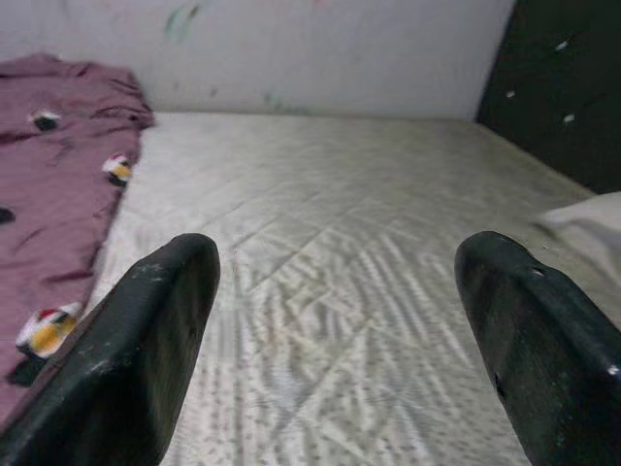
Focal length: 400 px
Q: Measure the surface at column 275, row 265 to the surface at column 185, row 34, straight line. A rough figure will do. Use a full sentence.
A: The distance from the surface at column 275, row 265 to the surface at column 185, row 34 is 0.88 meters.
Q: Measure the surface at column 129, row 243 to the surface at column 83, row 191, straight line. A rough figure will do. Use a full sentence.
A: The distance from the surface at column 129, row 243 to the surface at column 83, row 191 is 0.19 meters.
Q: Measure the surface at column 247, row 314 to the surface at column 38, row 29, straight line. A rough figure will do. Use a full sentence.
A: The distance from the surface at column 247, row 314 to the surface at column 38, row 29 is 1.08 meters.
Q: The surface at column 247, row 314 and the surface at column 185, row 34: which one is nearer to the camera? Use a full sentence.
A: Between the surface at column 185, row 34 and the surface at column 247, row 314, the nearer to the camera turns out to be the surface at column 247, row 314.
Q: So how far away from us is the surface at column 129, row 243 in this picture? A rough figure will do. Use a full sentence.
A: The z-distance from the camera to the surface at column 129, row 243 is 0.72 meters.
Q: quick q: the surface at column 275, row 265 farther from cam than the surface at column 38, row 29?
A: No
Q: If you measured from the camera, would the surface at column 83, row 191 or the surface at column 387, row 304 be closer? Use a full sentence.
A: For the surface at column 83, row 191 versus the surface at column 387, row 304, closer to the camera is the surface at column 387, row 304.
